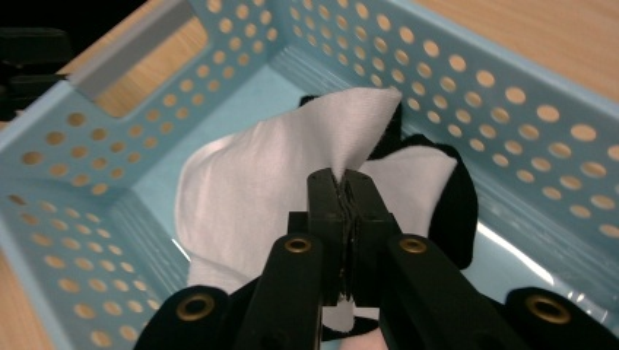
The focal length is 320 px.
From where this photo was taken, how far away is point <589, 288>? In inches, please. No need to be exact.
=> Somewhere near 7 in.
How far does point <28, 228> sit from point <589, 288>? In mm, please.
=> ~285 mm
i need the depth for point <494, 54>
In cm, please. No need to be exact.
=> Its depth is about 14 cm.
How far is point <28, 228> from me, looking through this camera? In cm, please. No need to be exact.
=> Looks like 15 cm.
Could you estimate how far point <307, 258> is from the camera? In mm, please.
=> It's roughly 67 mm from the lens.
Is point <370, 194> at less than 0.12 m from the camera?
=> yes
